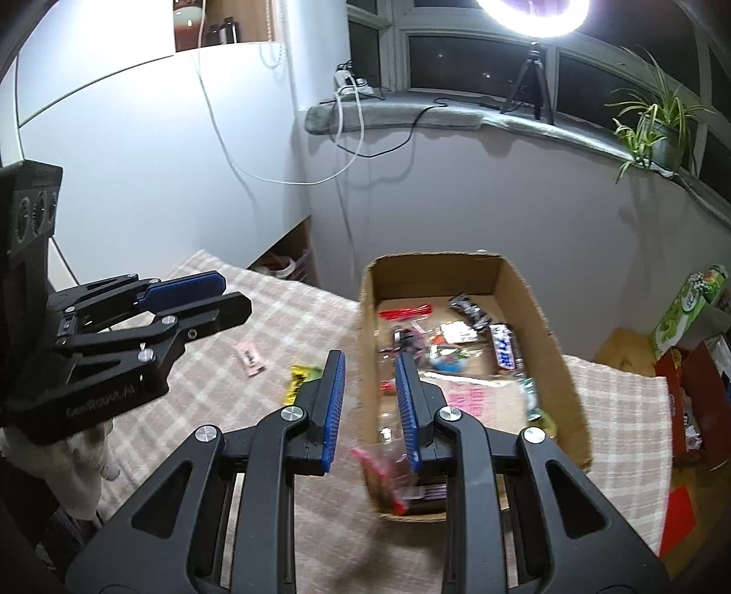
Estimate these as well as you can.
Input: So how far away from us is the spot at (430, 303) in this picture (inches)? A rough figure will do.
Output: 13 inches
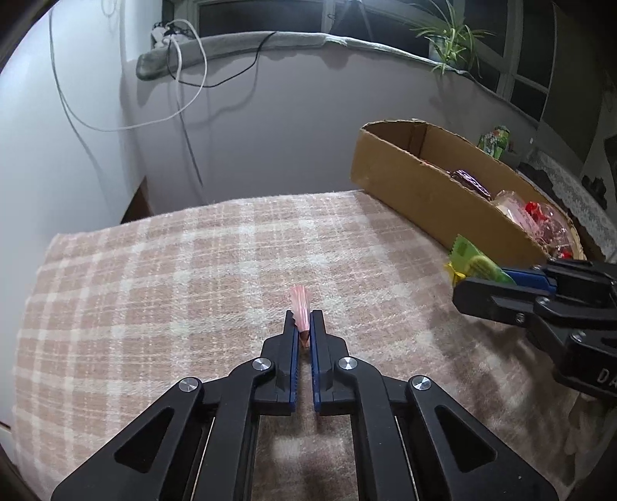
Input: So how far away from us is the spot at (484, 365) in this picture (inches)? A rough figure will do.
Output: 4 inches
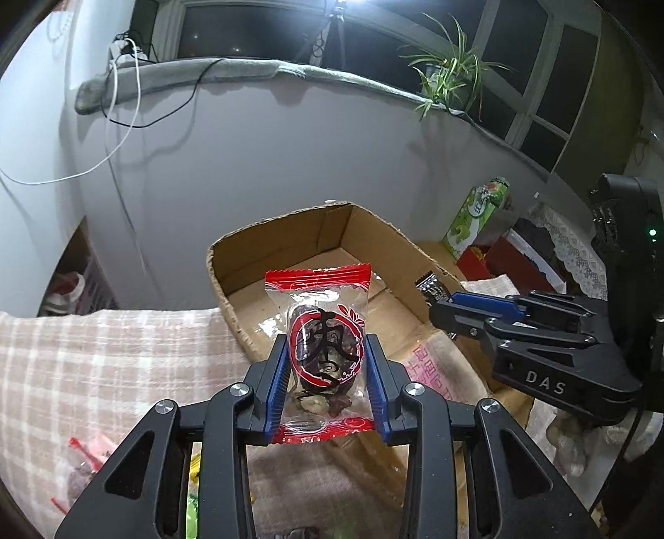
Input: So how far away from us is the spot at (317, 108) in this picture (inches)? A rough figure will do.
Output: 17 inches
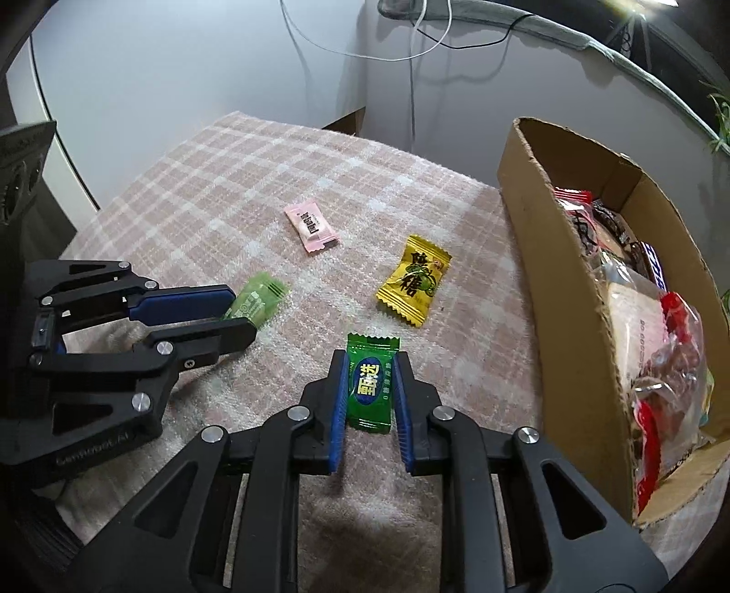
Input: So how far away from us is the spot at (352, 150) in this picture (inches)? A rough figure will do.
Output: 9 inches
